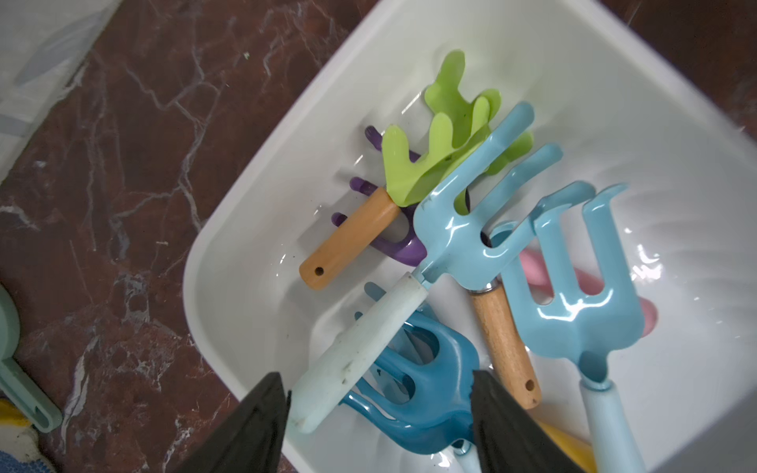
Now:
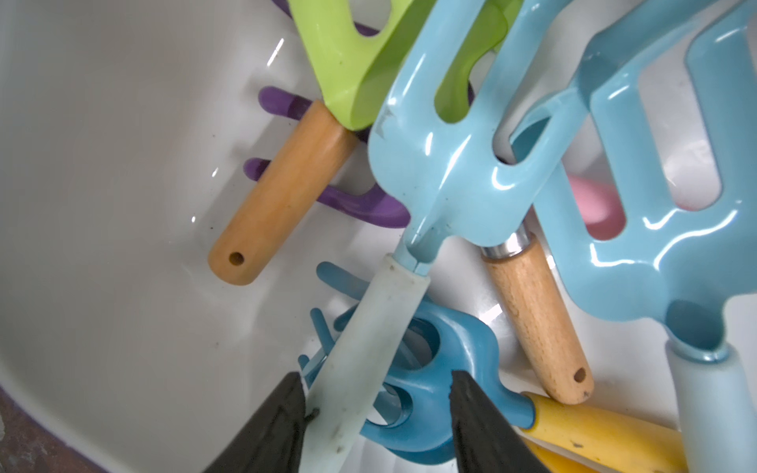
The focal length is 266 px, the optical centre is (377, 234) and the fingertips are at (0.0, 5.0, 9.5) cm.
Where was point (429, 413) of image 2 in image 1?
[427, 397]
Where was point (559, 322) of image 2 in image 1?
[514, 341]
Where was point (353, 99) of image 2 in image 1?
[411, 188]
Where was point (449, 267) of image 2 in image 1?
[447, 300]
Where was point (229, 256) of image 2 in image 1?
[315, 269]
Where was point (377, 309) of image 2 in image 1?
[394, 297]
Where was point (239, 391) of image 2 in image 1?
[295, 366]
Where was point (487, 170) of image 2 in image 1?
[475, 246]
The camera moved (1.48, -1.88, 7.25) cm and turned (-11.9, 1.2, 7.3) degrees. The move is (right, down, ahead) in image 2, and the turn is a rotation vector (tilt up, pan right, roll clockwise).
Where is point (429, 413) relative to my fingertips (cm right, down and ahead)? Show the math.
In image 1: (427, 397)
Lens distortion: small
Without the rotation = (427, 397) rotated by (11.9, -1.2, -7.3) degrees = (432, 322)
Disparity in y = 322 - 413 = -91 px
Pixels from centre = 322 - 234 = 88 px
Depth = (focal length × move down - pixels from centre × move ahead) / disparity = (266 × (-1.88) - 88 × 7.25) / (-91) = (-500.08 - 638) / (-91) = -1138.08 / (-91) = 12.5 cm
Right of the camera ≈ 2.5 cm
Down from the camera ≈ 7.9 cm
Offset = (right, down, depth) - fingertips = (2.5, 7.9, 12.5) - (0.0, 5.0, 9.5) = (2.5, 2.9, 3.0) cm
Would the fingertips close on that exact spot? no
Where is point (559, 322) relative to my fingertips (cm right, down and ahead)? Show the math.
In image 1: (514, 341)
Lens distortion: small, but non-square pixels can throw off triangulation
Estimated depth ≈ 11.4 cm
Right of the camera ≈ 7.8 cm
Down from the camera ≈ 3.5 cm
Offset = (right, down, depth) - fingertips = (7.8, 3.5, 11.4) - (0.0, 5.0, 9.5) = (7.8, -1.5, 1.9) cm
Would the fingertips close on that exact spot? no
